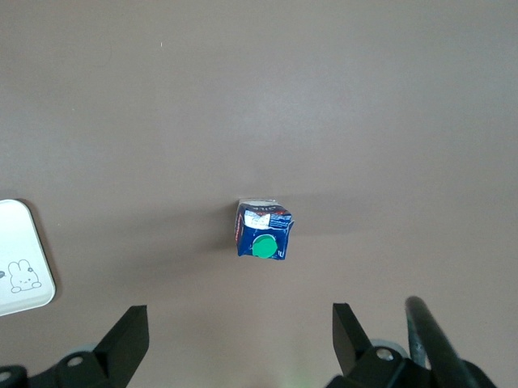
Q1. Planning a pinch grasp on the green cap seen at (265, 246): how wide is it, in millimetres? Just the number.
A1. 33

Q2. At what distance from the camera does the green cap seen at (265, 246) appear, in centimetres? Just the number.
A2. 42

